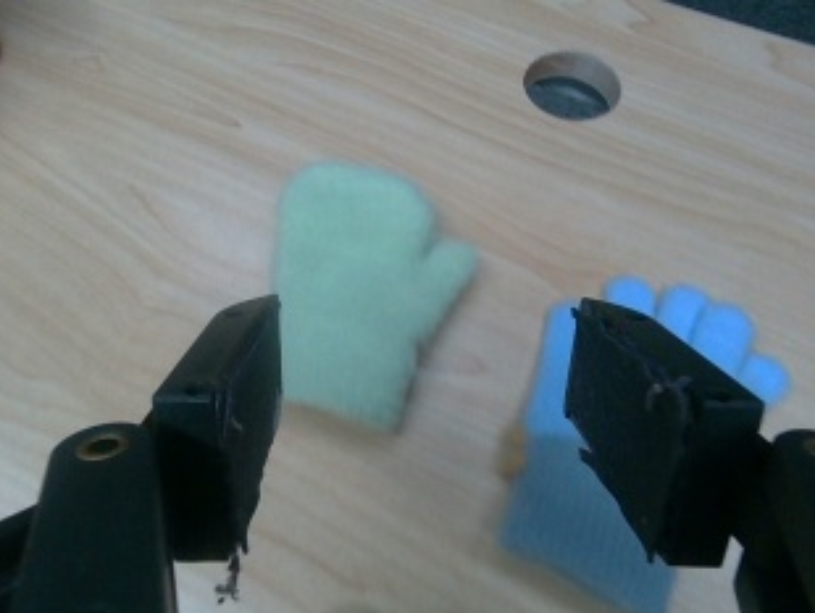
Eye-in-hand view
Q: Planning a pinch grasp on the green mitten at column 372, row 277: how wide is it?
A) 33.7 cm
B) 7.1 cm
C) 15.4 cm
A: B
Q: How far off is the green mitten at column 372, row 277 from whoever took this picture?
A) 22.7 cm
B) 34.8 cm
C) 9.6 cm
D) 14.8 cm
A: A
